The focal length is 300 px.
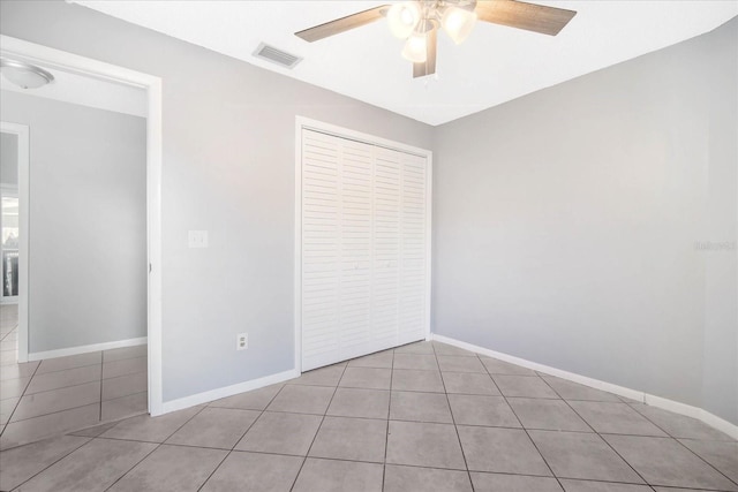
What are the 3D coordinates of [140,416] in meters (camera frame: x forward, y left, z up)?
(1.94, 1.49, -1.11)

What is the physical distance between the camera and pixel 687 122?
1978mm

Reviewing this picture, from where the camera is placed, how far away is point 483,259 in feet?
10.1

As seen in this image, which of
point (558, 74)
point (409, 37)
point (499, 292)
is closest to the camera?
point (409, 37)

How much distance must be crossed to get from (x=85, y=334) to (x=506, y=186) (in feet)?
14.7

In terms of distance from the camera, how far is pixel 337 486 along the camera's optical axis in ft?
4.57

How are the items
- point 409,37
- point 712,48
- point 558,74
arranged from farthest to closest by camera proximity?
1. point 558,74
2. point 712,48
3. point 409,37

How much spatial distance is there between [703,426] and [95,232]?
208 inches

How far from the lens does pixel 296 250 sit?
99.4 inches

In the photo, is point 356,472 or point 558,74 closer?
point 356,472

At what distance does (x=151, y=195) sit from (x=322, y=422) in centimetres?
184

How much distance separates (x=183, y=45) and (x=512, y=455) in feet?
10.7

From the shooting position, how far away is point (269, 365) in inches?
94.7

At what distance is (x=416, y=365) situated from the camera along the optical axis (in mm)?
2805

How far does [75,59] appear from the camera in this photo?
5.62 ft

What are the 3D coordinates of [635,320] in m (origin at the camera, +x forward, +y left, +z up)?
(2.17, -1.94, -0.54)

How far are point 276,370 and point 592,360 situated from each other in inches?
99.8

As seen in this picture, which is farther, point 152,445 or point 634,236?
point 634,236

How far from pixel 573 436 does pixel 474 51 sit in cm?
257

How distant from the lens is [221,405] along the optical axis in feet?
6.88

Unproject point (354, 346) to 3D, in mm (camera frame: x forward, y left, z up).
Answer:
(2930, 141, -985)

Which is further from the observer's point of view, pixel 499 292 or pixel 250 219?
pixel 499 292

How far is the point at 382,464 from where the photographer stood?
154 cm
